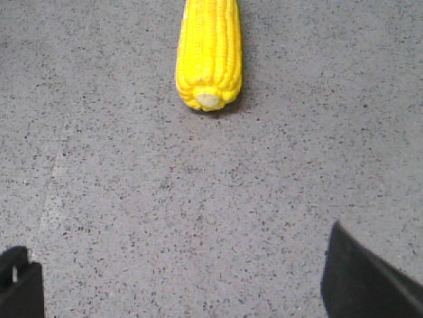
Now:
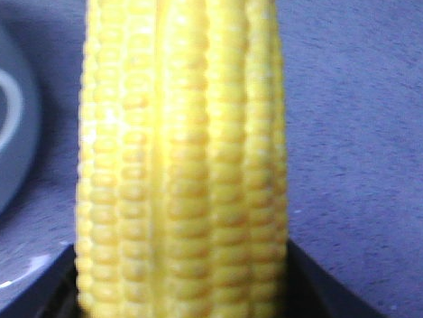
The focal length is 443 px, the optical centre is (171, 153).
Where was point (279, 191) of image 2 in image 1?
moved
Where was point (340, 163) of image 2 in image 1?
hidden
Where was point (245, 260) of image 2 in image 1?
moved
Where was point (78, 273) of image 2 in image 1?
moved
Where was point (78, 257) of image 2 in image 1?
moved
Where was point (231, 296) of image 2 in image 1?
moved
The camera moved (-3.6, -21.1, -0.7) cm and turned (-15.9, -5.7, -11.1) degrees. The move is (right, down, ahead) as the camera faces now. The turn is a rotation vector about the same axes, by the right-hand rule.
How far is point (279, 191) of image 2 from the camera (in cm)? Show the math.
Same point in image 1: it moved, so can't triangulate
Estimated depth ≈ 8.8 cm
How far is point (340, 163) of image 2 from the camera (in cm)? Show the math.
Same point in image 1: hidden, so can't triangulate
Estimated depth ≈ 36.8 cm
